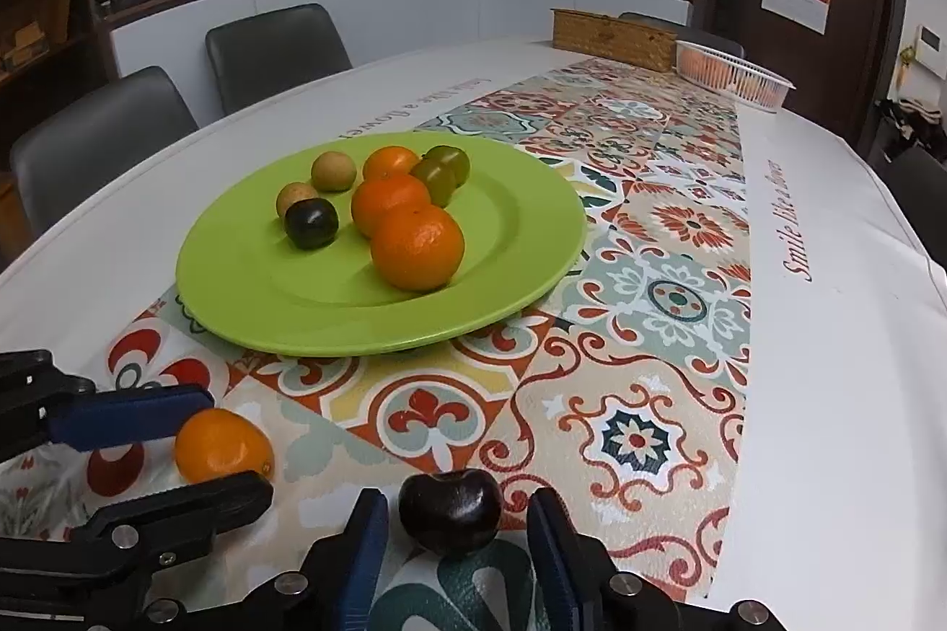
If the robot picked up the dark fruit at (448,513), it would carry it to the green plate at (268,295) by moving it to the left in the frame.
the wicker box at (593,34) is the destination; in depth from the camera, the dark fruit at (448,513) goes farther
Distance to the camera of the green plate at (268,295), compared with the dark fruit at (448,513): farther.
